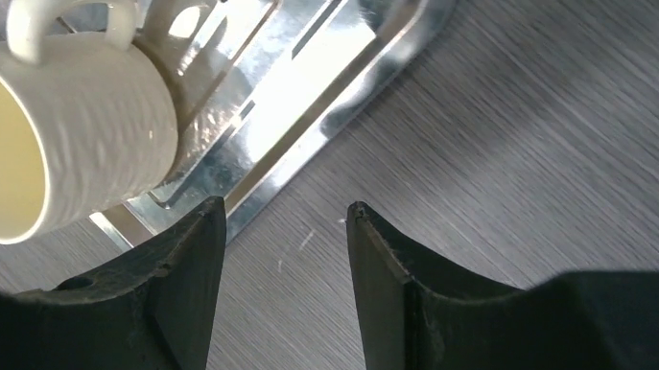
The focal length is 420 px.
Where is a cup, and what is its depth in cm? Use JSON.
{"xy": [42, 119], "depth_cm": 16.3}
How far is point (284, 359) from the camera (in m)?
0.266
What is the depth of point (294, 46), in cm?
20.5
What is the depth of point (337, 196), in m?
0.221
